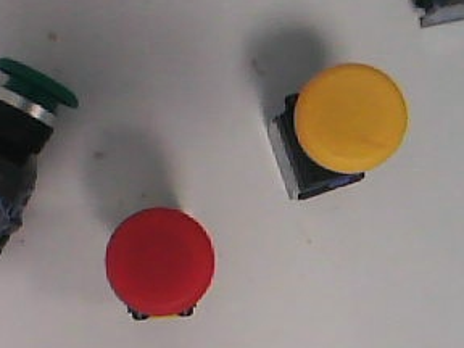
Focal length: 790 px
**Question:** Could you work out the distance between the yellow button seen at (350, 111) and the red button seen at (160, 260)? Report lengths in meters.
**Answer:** 0.082

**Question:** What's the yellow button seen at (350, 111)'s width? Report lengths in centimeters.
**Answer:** 3.7

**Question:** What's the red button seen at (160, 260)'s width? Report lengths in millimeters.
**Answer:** 36

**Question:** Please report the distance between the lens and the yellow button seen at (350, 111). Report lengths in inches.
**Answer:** 10.6

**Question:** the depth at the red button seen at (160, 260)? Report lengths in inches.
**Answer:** 10.6

